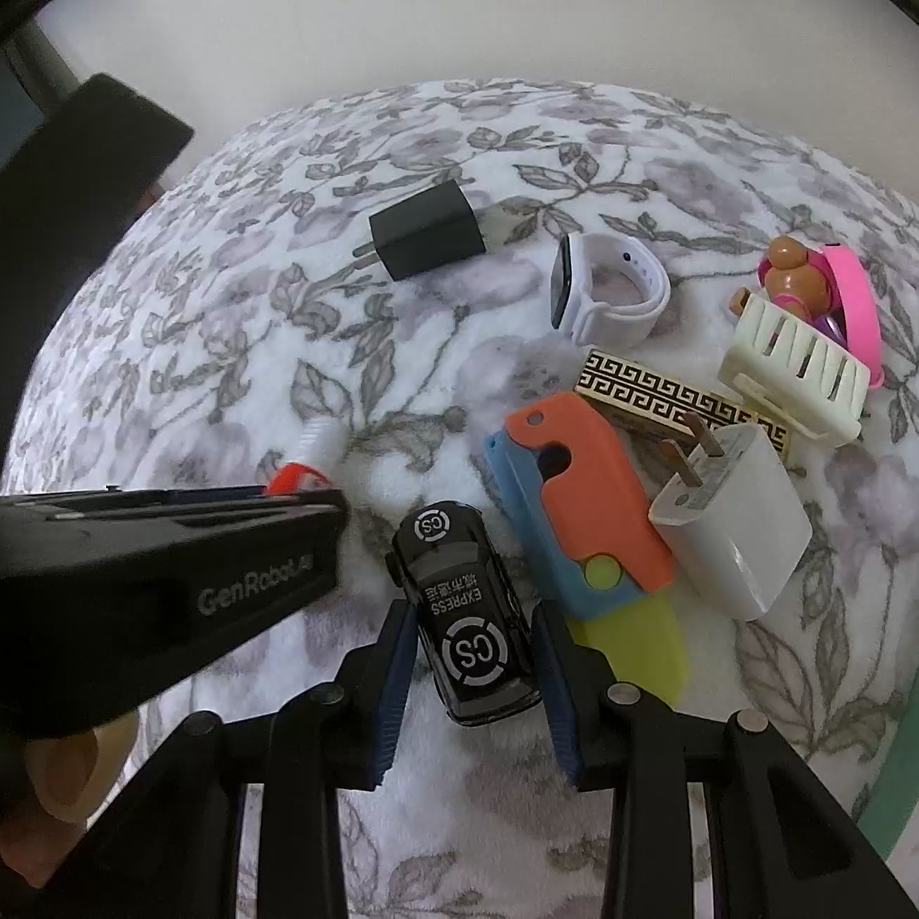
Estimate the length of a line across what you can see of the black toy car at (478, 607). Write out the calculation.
Actual size: about 2.7 cm
Opposite edges: (419, 631), (515, 593)
Apparent size = sqrt((515 - 419)^2 + (631 - 593)^2) = 103 px
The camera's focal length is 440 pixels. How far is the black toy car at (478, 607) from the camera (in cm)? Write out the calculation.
Depth = focal length * actual size / apparent size = 440 * 2.7 / 103 = 11.5 cm
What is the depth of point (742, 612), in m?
0.104
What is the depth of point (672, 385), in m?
0.135
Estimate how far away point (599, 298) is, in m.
0.171
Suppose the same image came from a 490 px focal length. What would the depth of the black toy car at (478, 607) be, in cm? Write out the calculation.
Depth = focal length * actual size / apparent size = 490 * 2.7 / 103 = 12.8 cm
